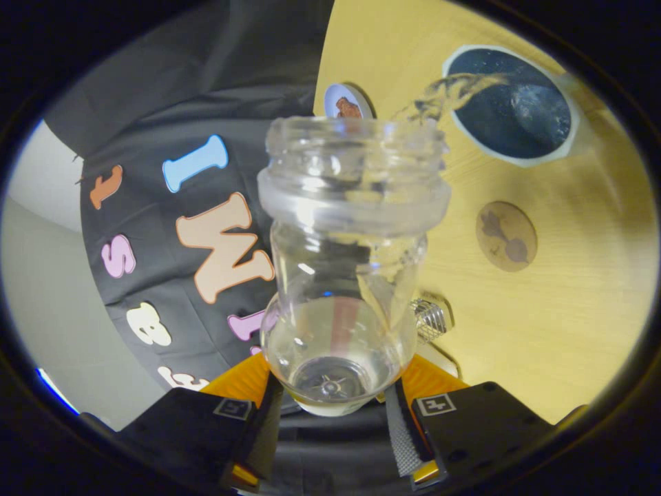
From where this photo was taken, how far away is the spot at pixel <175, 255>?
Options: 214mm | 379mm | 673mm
673mm
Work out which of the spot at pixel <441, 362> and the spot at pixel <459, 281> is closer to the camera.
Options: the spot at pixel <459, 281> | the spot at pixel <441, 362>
the spot at pixel <459, 281>
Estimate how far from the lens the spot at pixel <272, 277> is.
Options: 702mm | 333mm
702mm
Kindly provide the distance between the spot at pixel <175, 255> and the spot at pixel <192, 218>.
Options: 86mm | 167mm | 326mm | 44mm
167mm
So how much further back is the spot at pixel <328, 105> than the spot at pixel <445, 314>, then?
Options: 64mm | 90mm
64mm
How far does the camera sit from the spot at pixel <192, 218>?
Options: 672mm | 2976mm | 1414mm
672mm
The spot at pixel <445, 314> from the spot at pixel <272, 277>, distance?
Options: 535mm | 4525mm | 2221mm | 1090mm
535mm
